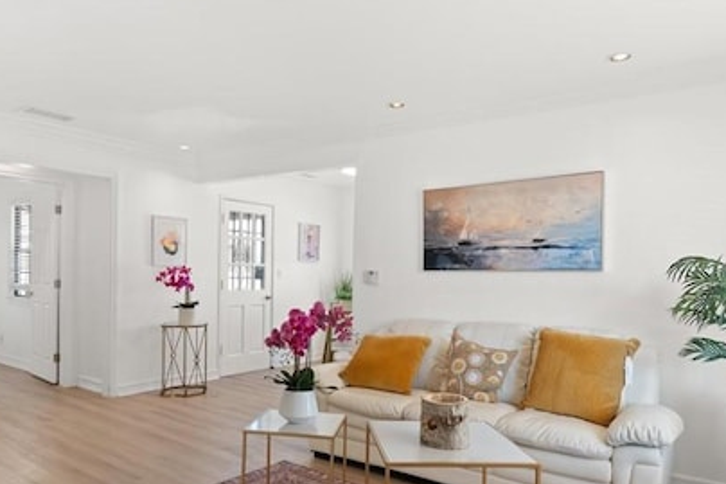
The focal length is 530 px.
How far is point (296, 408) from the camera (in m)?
2.537
